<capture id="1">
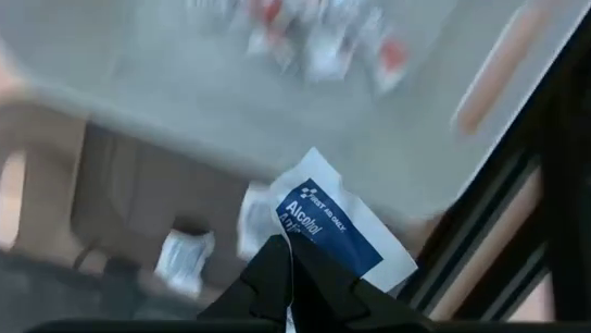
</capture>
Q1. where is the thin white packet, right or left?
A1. left

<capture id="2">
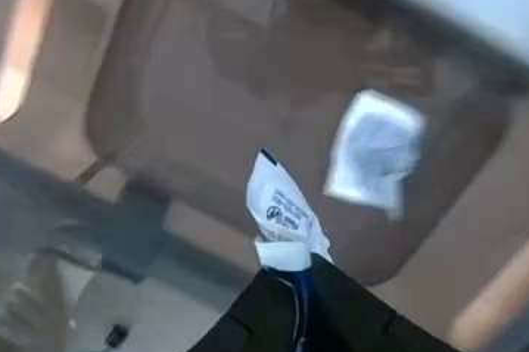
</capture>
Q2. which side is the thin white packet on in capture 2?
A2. right

